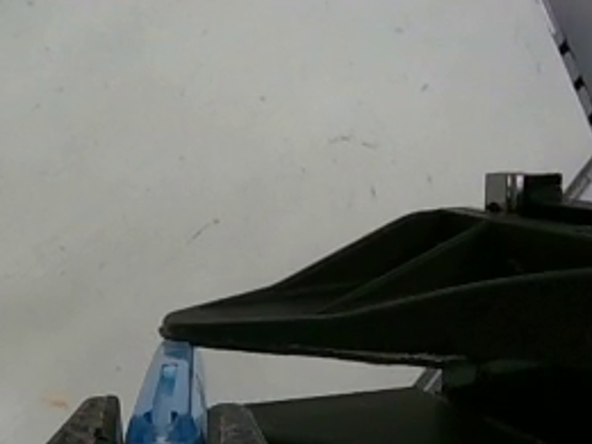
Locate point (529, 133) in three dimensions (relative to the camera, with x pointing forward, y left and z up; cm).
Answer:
(63.7, -15.7, 5.9)

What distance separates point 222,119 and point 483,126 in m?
0.217

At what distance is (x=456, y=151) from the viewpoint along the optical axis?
0.578 meters

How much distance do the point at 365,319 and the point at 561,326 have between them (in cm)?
3.9

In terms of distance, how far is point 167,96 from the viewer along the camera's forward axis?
0.429 meters

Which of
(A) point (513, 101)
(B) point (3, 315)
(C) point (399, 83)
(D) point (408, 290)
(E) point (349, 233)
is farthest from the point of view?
(A) point (513, 101)

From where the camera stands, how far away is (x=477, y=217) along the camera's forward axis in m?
0.217

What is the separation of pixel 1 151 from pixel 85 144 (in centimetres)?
4.1

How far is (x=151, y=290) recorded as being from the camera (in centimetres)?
40.9

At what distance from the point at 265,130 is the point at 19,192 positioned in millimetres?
145

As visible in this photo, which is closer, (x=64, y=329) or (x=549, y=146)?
(x=64, y=329)

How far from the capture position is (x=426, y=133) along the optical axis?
1.837 ft

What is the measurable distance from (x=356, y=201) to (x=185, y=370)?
0.350m

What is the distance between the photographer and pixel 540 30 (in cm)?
66.0

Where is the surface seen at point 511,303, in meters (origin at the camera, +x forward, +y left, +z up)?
(0.176, -0.041, -0.016)

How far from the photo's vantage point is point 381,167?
0.528 metres

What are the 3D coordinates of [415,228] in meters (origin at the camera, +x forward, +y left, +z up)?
(0.231, -0.030, -0.002)

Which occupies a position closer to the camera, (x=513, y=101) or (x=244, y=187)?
(x=244, y=187)

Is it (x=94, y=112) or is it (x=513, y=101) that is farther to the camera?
(x=513, y=101)

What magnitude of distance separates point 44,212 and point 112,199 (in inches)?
1.39

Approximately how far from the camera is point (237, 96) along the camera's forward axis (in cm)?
45.9

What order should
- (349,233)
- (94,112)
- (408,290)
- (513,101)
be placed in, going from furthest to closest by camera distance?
(513,101) → (349,233) → (94,112) → (408,290)

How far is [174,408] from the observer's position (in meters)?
0.144
